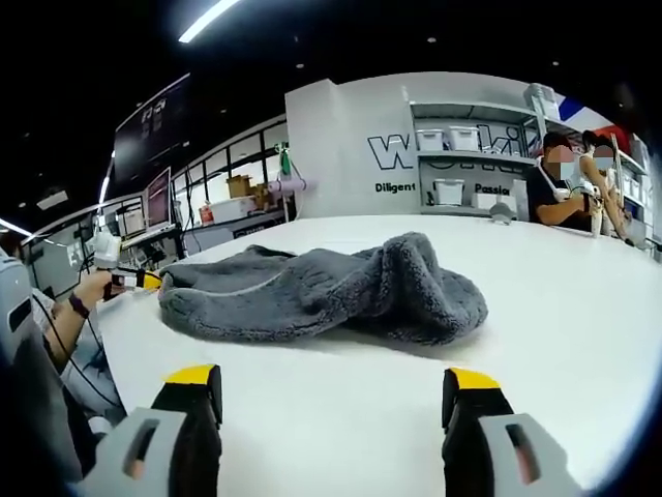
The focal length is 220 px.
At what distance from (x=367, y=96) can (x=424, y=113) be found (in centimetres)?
95.6

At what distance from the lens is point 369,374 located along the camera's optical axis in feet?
0.509

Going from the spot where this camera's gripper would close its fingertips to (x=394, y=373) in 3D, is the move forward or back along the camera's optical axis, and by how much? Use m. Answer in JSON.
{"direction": "forward", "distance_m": 0.024}

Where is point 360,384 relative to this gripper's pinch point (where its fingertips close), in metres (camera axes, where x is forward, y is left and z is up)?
(0.018, -0.009, -0.034)

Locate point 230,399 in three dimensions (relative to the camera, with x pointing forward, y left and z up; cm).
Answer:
(13.3, 8.1, -10.5)

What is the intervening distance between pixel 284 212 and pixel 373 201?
1267 millimetres

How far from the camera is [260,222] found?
8.095 ft

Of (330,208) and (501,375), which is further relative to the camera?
(330,208)

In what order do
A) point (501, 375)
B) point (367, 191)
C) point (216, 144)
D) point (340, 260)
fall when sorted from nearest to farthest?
point (501, 375) → point (340, 260) → point (367, 191) → point (216, 144)

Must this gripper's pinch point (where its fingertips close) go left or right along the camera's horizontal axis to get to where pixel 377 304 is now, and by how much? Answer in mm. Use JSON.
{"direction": "right", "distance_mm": 27}

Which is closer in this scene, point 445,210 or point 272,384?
point 272,384

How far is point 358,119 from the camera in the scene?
2.673 meters

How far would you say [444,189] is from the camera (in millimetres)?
2190

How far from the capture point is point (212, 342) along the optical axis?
0.208 meters

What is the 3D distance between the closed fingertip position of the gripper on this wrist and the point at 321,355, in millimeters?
65

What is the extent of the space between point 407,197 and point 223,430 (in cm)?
315.7

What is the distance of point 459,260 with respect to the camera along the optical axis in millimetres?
371

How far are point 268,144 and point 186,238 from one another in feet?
7.670

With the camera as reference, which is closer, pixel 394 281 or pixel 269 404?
pixel 269 404

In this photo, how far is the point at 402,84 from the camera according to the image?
2.258 m

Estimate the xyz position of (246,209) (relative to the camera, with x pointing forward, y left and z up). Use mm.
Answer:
(2387, 1030, 665)

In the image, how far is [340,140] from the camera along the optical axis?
2.845 m

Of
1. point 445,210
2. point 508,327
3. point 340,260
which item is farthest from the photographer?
point 445,210

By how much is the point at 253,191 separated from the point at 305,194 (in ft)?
2.648

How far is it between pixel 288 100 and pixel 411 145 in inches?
83.65

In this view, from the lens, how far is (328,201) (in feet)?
10.373

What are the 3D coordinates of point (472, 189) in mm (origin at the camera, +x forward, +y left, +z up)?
(2381, -1876, 1022)
